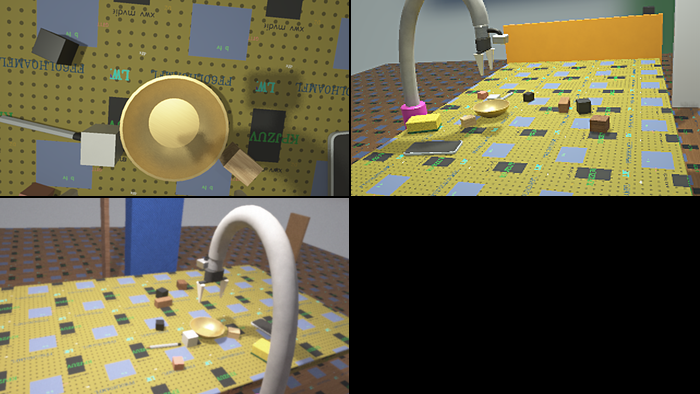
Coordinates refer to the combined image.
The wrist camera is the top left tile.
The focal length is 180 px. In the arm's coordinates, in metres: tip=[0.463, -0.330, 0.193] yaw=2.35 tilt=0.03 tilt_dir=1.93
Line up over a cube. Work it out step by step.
Cube: at (54, 48)
Spot straight below the gripper: (164, 126)
Error right in the picture ≈ -0.121 m
Error up in the picture ≈ 0.095 m
Picture right, in the arm's axes = (cos(yaw), sin(yaw)) = (cos(2.35), sin(2.35)) = (-0.703, 0.711)
Picture up, in the arm's axes = (-sin(yaw), cos(yaw)) = (-0.711, -0.703)
Move = error right · picture right + error up · picture up = -0.121 · (-0.703, 0.711) + 0.095 · (-0.711, -0.703) = (0.018, -0.153) m
New position = tip + move = (0.463, -0.330) + (0.018, -0.153) = (0.481, -0.483) m
Distance to move = √(0.018² + (-0.153)²) = 0.154 m
Lined up before moving (within 0.02 m)? 0.154 ≥ 0.02, so no
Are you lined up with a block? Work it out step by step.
Block: at (100, 145)
Spot straight below the gripper: (164, 126)
Error right in the picture ≈ -0.071 m
Error up in the picture ≈ -0.013 m
Picture right, in the arm's axes = (cos(yaw), sin(yaw)) = (cos(2.35), sin(2.35)) = (-0.703, 0.711)
Picture up, in the arm's axes = (-sin(yaw), cos(yaw)) = (-0.711, -0.703)
Move = error right · picture right + error up · picture up = -0.071 · (-0.703, 0.711) + (-0.013) · (-0.711, -0.703) = (0.059, -0.041) m
New position = tip + move = (0.463, -0.330) + (0.059, -0.041) = (0.522, -0.371) m
Distance to move = √(0.059² + (-0.041)²) = 0.072 m
Lined up (within 0.02 m)? 0.072 ≥ 0.02, so no
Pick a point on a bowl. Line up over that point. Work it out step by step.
Bowl: at (174, 128)
Spot straight below the gripper: (164, 126)
Error right in the picture ≈ 0.012 m
Error up in the picture ≈ -0.002 m
Picture right, in the arm's axes = (cos(yaw), sin(yaw)) = (cos(2.35), sin(2.35)) = (-0.703, 0.711)
Picture up, in the arm's axes = (-sin(yaw), cos(yaw)) = (-0.711, -0.703)
Move = error right · picture right + error up · picture up = 0.012 · (-0.703, 0.711) + (-0.002) · (-0.711, -0.703) = (-0.007, 0.010) m
New position = tip + move = (0.463, -0.330) + (-0.007, 0.010) = (0.456, -0.320) m
Distance to move = √((-0.007)² + 0.010²) = 0.012 m
Lined up before moving (within 0.02 m)? 0.012 < 0.02, so yes
